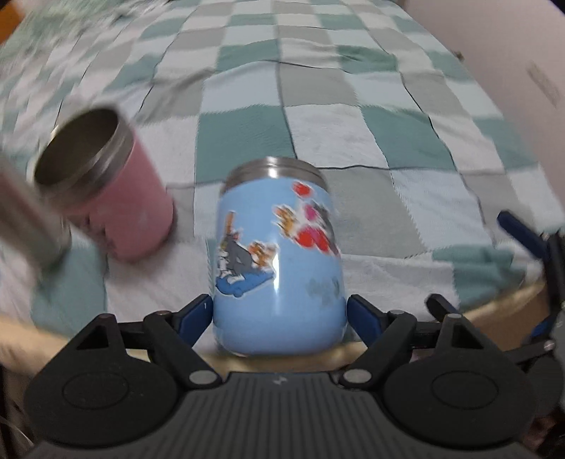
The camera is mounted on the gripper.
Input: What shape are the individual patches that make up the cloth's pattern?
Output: Squares or rectangles
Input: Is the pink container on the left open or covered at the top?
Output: It is open at the top.
Input: Can you estimate how far the pink tumbler at [117, 201] is from the surface at [189, 100]?
Output: 21.9 cm
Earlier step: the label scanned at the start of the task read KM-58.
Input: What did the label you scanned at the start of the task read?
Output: The label read KM-58.
Input: Please tell me the depth of the blue cartoon-sticker cup at [279, 261] as seen from the camera.
Output: 12.4 cm
Input: Quick check: how far is the blue cartoon-sticker cup at [279, 261] from the surface at [157, 416]?
Output: 9.0 cm
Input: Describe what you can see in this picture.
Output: A light blue metal-rimmed cup with cartoon pictures is between my black gripper fingers on a checked cloth, with a pink cup and a silvery object to the left and a dark cable-like item to the right.
